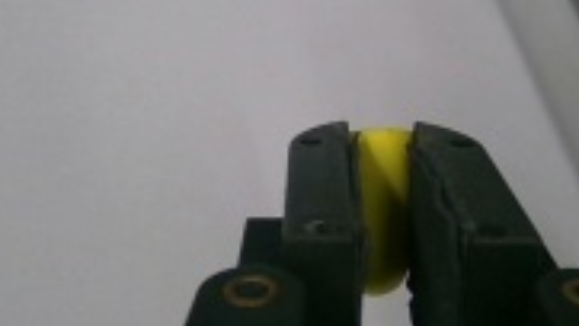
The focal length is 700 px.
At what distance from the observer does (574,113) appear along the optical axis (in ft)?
0.57

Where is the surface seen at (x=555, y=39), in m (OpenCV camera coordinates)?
(0.070, -0.032, 0.179)

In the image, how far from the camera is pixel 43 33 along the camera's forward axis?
0.19 m

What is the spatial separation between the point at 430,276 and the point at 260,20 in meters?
0.12

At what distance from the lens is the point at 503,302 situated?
0.229ft

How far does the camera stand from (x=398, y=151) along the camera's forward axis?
9.0cm

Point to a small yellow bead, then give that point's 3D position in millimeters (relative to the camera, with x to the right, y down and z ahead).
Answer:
(385, 209), at (12, 6, 89)

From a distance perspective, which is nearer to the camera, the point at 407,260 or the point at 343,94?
the point at 407,260

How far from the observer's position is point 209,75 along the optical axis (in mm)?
183

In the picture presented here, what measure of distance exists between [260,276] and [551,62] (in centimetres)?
13.5

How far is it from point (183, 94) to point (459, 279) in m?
0.12

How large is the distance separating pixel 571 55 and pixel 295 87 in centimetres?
7.2

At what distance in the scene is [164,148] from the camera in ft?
0.58

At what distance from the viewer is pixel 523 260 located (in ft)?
0.23

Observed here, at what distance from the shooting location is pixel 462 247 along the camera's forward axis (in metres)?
0.07

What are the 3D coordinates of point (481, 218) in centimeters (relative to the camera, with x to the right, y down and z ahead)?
(2.0, 0.6, 7.2)

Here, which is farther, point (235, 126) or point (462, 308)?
point (235, 126)

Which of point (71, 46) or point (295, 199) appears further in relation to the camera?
point (71, 46)
